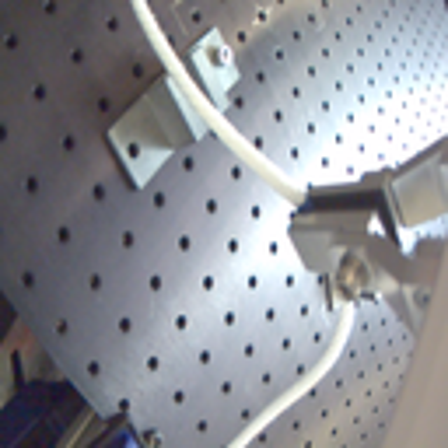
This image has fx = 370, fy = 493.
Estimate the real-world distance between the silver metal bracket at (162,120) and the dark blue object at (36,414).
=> roughly 52.7 cm
